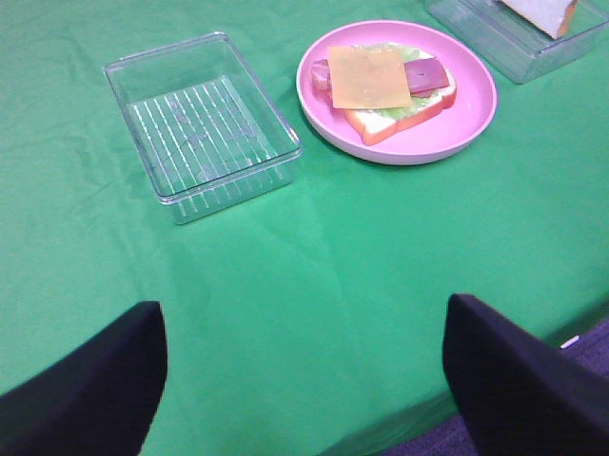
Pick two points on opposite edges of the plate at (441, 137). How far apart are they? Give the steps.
Real size ≈ 20.7 cm
Opposite edges: (297, 83), (496, 101)
Size in pixels = √((496 − 297)² + (101 − 83)²) = 200 px
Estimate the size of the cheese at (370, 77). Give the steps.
Real size ≈ 7.9 cm
Opposite edges: (330, 77), (405, 77)
Size in pixels = 405 − 330 = 75 px
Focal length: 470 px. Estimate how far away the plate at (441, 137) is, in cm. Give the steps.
Depth = focal length × real size ÷ size in pixels = 470 × 20.7 ÷ 200 = 48.6 cm
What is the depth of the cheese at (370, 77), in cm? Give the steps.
Depth = focal length × real size ÷ size in pixels = 470 × 7.9 ÷ 75 = 49.5 cm
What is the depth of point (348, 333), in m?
0.373
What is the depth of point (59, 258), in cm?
40.4
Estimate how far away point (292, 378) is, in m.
0.351
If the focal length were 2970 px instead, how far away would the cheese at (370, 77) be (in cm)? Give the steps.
Depth = focal length × real size ÷ size in pixels = 2970 × 7.9 ÷ 75 = 312.8 cm
